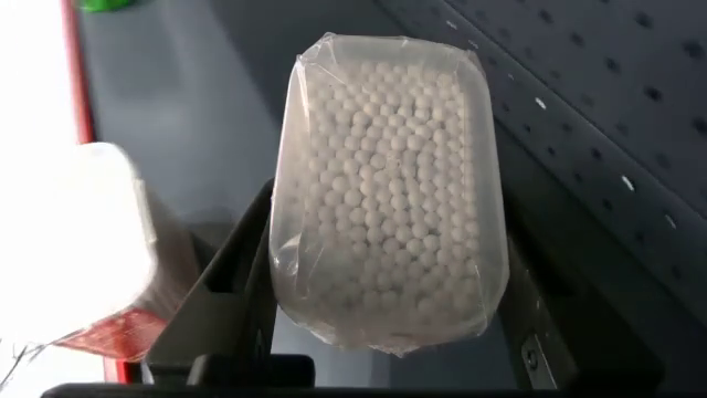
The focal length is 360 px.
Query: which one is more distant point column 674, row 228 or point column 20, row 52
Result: Point column 20, row 52
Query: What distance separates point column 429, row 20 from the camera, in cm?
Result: Roughly 30.4 centimeters
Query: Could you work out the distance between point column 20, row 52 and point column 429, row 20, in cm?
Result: Roughly 40.2 centimeters
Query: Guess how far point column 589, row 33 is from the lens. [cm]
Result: Roughly 19.2 centimeters
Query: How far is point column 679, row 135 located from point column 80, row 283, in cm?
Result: Roughly 27.0 centimeters
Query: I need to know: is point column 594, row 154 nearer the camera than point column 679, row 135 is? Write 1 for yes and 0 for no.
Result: 0
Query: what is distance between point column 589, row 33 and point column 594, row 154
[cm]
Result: Roughly 6.6 centimeters
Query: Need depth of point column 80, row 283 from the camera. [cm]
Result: Roughly 14.8 centimeters
